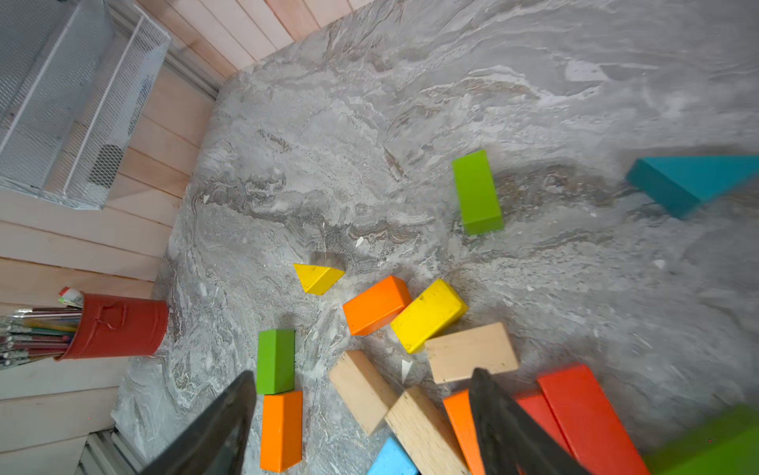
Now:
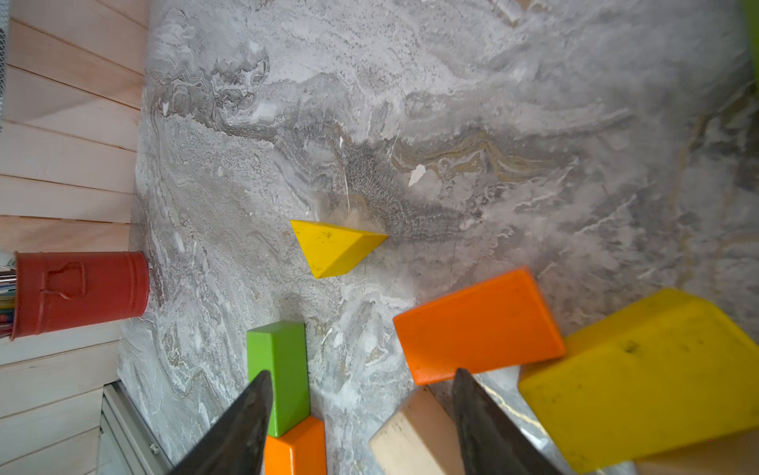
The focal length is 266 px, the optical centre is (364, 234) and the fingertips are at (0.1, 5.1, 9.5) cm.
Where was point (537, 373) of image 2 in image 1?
[396, 316]
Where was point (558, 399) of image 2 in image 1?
[402, 324]
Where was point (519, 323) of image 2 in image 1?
[389, 296]
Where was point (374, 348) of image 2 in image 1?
[335, 335]
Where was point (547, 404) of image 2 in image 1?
[398, 327]
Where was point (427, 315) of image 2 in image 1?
[357, 300]
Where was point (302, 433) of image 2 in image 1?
[289, 393]
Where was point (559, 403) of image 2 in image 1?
[402, 325]
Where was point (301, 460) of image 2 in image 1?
[287, 409]
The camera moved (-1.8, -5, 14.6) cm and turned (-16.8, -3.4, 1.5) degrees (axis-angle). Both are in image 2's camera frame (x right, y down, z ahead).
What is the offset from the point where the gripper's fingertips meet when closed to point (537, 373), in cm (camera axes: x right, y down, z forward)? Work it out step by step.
In image 1: (396, 316)
Lens distortion: small
With the camera's turn undone = (396, 316) rotated by (16.8, 3.4, -1.5) degrees = (412, 235)
Shift in y = 235 − 373 = -138 px
Pixels from centre = 235 − 234 = 1 px
Depth = (focal length × move down − pixels from centre × move ahead) / shift = (266 × (-5) − 1 × 14.6) / (-138) = (-1330 − 14.6) / (-138) = -1344.6 / (-138) = 9.7 cm
Right of the camera ≈ 6.4 cm
Down from the camera ≈ 4.7 cm
Offset = (right, down, depth) − fingertips = (6.4, 4.7, 9.7) − (0.1, 5.1, 9.5) = (6.3, -0.4, 0.2) cm
Would closing now pinch that exact spot? no
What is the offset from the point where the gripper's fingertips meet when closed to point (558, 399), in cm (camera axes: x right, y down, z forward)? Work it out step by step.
In image 1: (402, 324)
Lens distortion: small
With the camera's turn undone = (402, 324) rotated by (16.8, 3.4, -1.5) degrees = (417, 242)
Shift in y = 242 − 399 = -157 px
Pixels from centre = 242 − 234 = 8 px
Depth = (focal length × move down − pixels from centre × move ahead) / shift = (266 × (-5) − 8 × 14.6) / (-157) = (-1330 − 116.8) / (-157) = -1446.8 / (-157) = 9.2 cm
Right of the camera ≈ 6.8 cm
Down from the camera ≈ 5.4 cm
Offset = (right, down, depth) − fingertips = (6.8, 5.4, 9.2) − (0.1, 5.1, 9.5) = (6.7, 0.3, -0.3) cm
Would closing now pinch that exact spot? no
